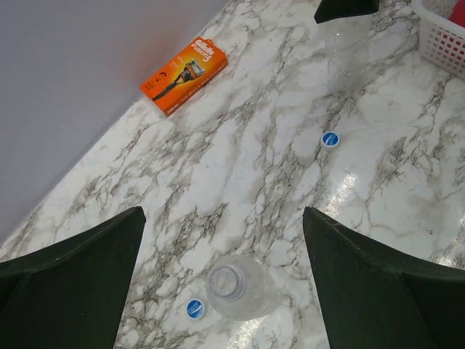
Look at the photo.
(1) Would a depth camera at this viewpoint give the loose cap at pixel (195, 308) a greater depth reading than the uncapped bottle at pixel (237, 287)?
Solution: yes
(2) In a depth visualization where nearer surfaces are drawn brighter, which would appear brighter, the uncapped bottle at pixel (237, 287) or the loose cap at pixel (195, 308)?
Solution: the uncapped bottle
